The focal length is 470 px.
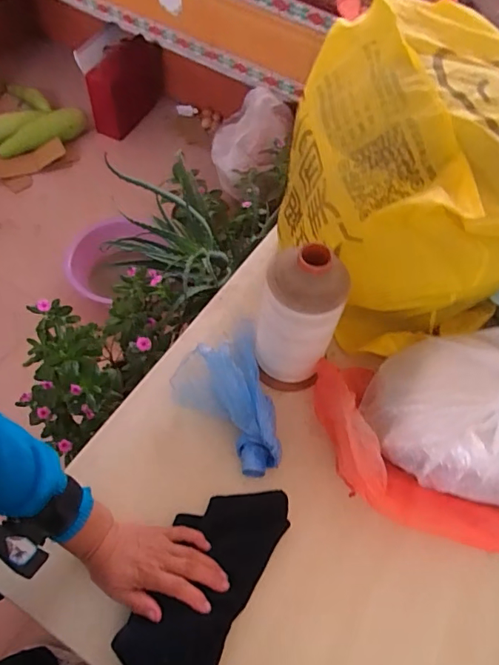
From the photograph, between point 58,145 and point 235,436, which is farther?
point 58,145

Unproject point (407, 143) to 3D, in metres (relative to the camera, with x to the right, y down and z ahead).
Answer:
(0.174, -0.202, 0.558)

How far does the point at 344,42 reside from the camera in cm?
66.5

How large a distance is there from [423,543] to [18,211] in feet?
6.431

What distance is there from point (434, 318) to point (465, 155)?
239 mm

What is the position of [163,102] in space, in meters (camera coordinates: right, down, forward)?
(-0.411, -1.067, 2.404)

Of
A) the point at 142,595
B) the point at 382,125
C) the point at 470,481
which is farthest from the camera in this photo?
the point at 382,125

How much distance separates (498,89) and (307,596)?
62.8 centimetres

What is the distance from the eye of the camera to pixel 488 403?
19.86 inches

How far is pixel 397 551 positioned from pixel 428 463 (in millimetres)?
119

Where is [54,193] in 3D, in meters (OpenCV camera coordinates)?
(-0.815, -0.558, 2.031)

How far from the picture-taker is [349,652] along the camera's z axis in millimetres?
475

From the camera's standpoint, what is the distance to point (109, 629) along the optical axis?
0.470 metres

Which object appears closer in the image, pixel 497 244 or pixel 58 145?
pixel 497 244

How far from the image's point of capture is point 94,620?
476 mm

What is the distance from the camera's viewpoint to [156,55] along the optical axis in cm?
238.3

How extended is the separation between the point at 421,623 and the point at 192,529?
277mm

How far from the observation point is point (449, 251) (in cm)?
54.3

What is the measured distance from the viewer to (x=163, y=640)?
1.447 ft

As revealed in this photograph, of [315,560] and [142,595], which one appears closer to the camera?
[142,595]

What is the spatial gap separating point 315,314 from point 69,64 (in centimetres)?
226.4

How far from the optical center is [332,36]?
0.686 metres

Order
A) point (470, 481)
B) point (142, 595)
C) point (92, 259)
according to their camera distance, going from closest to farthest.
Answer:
point (142, 595)
point (470, 481)
point (92, 259)
